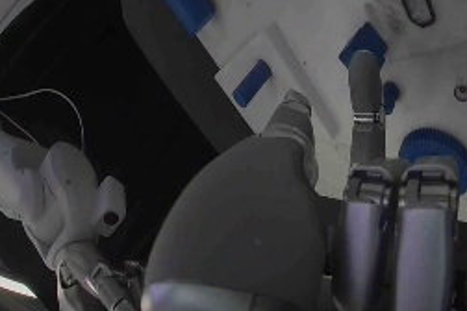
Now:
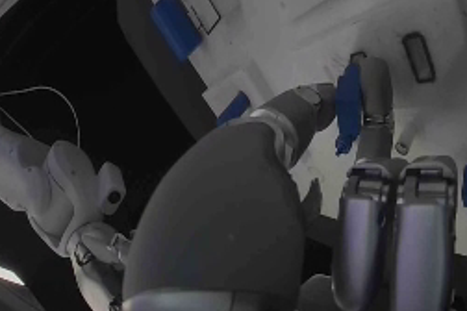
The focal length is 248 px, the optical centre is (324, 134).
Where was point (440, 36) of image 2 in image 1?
out of view
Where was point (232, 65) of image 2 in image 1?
[250, 33]
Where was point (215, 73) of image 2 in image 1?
[229, 47]
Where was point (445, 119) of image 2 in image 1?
out of view
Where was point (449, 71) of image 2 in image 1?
out of view
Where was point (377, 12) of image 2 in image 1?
out of view
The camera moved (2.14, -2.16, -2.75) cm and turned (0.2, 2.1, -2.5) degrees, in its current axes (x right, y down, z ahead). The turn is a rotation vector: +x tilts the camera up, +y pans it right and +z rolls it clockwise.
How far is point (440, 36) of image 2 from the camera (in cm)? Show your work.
Match in image 1: out of view, so can't triangulate
Depth ≈ 10.2 cm
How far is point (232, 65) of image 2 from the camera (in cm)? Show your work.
Match in image 1: (250, 33)
Lens distortion: too large to triangulate
Depth ≈ 25.2 cm
